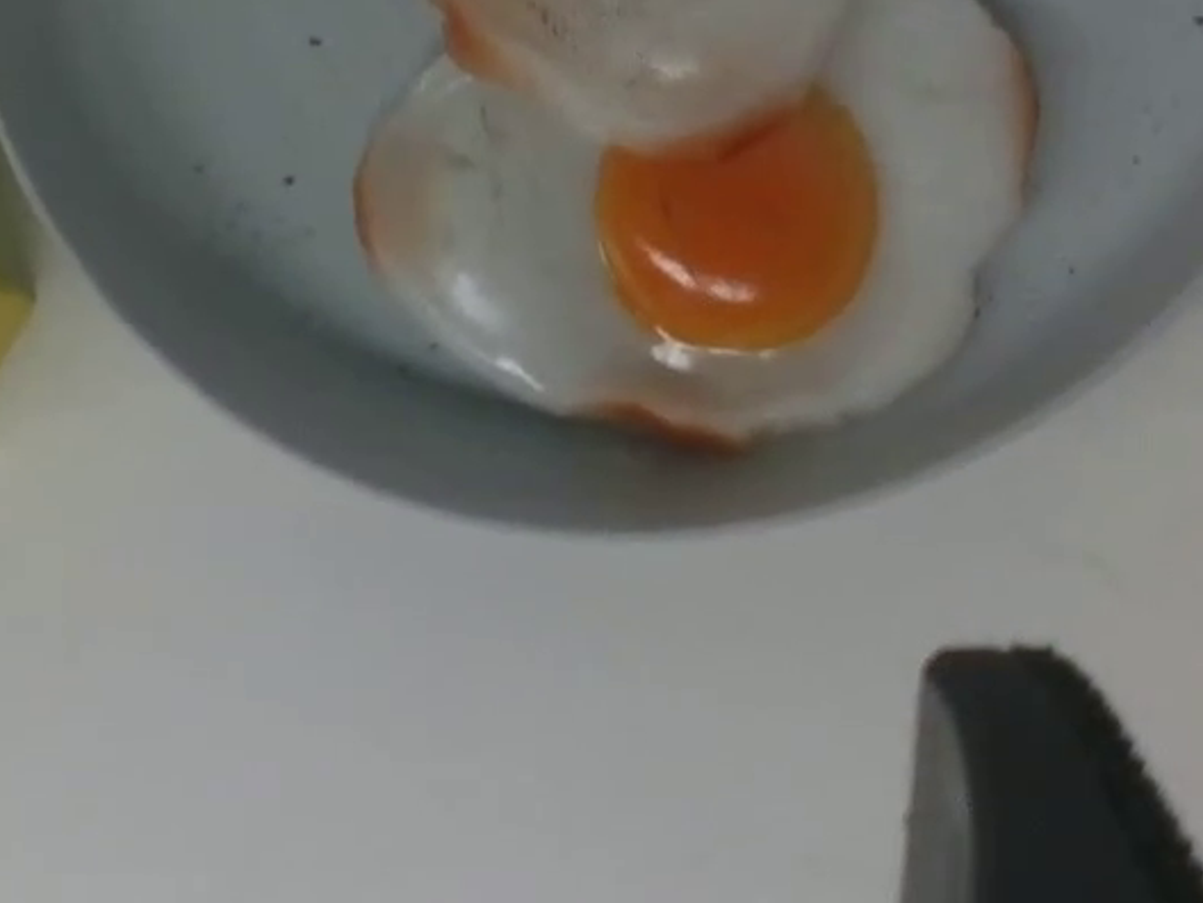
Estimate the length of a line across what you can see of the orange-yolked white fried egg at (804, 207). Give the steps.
Physical span ≈ 8.6 cm
Edges: (394, 294), (1028, 161)
Span in pixels = √((1028 - 394)² + (294 - 161)²) = 648 px
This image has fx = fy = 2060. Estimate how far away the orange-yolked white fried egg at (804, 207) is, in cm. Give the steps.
Distance from the camera = focal length × physical span / span in pixels = 2060 × 8.6 / 648 = 27.3 cm
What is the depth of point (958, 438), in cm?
26.1
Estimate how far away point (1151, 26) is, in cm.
27.1
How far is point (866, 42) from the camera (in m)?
0.272
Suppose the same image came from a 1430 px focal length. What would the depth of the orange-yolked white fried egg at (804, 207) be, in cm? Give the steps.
Distance from the camera = focal length × physical span / span in pixels = 1430 × 8.6 / 648 = 19.0 cm
